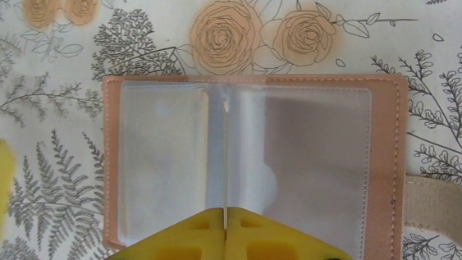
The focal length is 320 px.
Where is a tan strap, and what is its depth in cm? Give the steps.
Position in the image: (443, 207)
Opposite edges: (439, 231), (457, 183)
Size in pixels = sqrt((457 - 439)^2 + (231 - 183)^2) = 51 px
Physical size ≈ 2.1 cm
Depth = focal length * physical size / size in pixels = 320 * 2.1 / 51 = 13.2 cm
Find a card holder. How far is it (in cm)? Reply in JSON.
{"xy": [303, 151], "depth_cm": 14.8}
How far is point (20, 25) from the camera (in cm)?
23.5
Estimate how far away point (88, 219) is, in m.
0.208
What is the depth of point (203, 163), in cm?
16.7
